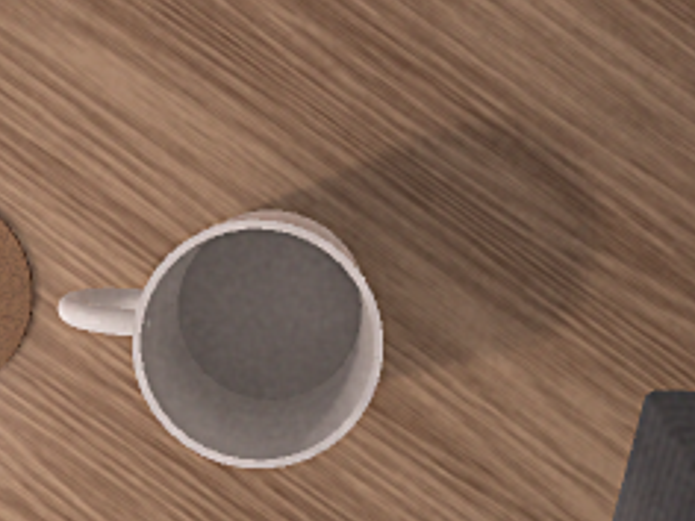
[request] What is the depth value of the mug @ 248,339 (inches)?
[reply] 17.7 in, roughly.
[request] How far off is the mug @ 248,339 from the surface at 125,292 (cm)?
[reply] I'd say 6.1 cm.
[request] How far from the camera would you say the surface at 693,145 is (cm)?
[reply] About 45.4 cm.
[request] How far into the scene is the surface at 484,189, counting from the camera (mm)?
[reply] The depth is 453 mm.
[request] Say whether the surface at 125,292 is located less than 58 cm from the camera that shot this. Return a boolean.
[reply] true
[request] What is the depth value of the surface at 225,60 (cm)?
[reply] Close to 44.5 cm.
